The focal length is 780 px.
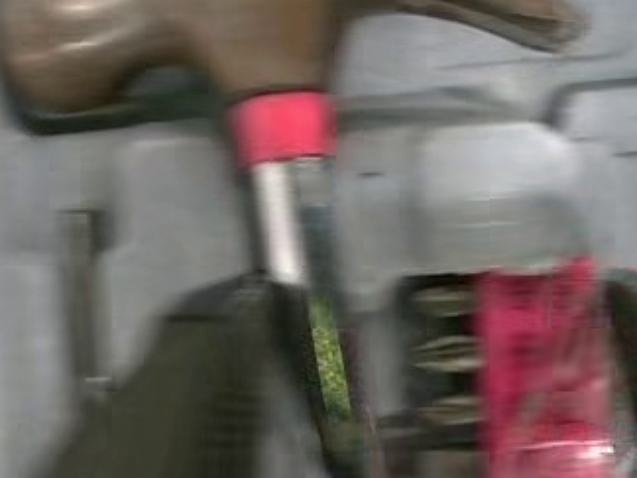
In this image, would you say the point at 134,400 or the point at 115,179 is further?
the point at 115,179

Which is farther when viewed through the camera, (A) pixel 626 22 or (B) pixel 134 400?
(A) pixel 626 22

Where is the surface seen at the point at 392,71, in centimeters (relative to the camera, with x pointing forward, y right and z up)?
(11.0, 1.1, 2.4)

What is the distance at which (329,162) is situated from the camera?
106 millimetres

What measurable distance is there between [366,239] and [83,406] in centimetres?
4.5

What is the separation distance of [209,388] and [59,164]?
4.3 cm

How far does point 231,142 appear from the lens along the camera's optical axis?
10.7cm

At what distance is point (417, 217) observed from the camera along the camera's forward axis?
0.106 metres

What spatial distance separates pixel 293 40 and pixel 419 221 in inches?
1.17

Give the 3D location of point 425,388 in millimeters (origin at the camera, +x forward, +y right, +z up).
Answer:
(107, 15, -21)

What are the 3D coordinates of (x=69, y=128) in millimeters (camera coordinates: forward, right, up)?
(110, -35, 16)

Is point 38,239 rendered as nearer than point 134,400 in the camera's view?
No

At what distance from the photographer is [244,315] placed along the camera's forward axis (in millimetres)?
98

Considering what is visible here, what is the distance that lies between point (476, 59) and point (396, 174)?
0.022 meters

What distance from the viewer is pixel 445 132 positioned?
0.345 ft

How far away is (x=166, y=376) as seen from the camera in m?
0.086

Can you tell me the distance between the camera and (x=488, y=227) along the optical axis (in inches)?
4.12

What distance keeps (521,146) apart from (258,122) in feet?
0.119

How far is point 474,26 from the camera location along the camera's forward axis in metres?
0.107

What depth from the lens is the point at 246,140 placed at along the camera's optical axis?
105mm

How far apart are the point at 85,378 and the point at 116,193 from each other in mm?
26
